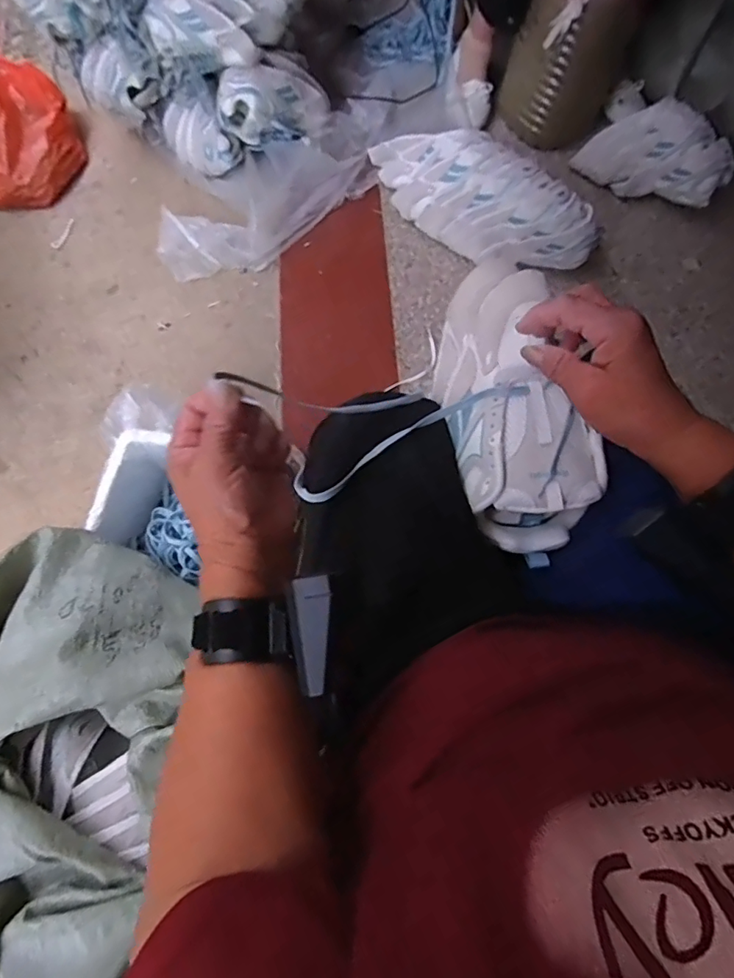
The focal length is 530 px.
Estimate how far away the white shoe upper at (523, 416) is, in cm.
47.0
